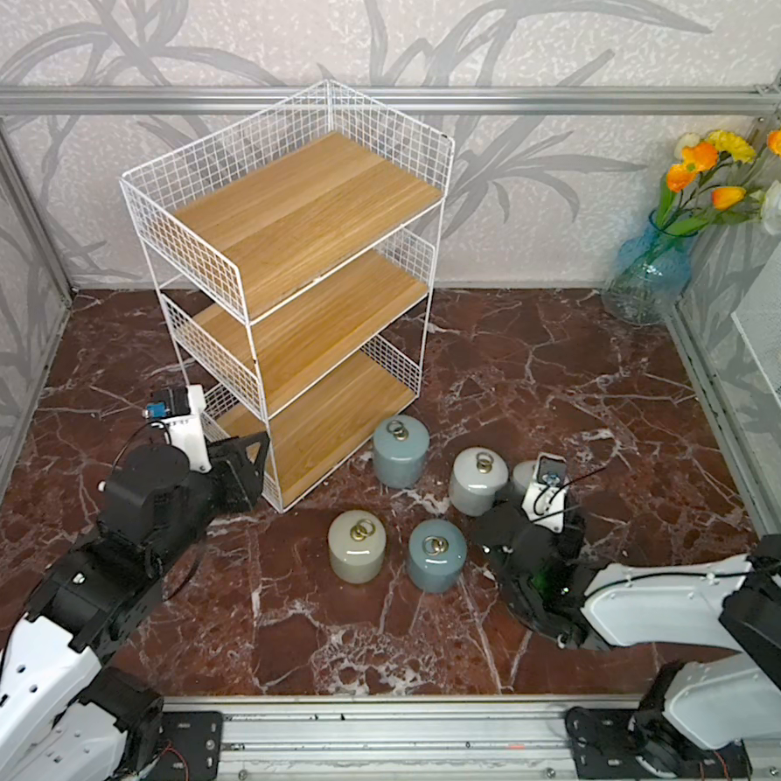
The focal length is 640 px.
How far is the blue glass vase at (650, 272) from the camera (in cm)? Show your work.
Endpoints: (625, 322), (676, 222)
True size: about 19.9 cm
Apparent size = sqrt((676 - 625)^2 + (322 - 222)^2) = 112 px
Distance = focal length * true size / apparent size = 640 * 19.9 / 112 = 113.7 cm
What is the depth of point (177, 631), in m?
0.84
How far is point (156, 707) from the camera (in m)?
0.67
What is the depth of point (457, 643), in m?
0.83
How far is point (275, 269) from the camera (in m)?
0.68
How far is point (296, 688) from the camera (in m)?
0.80
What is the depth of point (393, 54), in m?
0.93
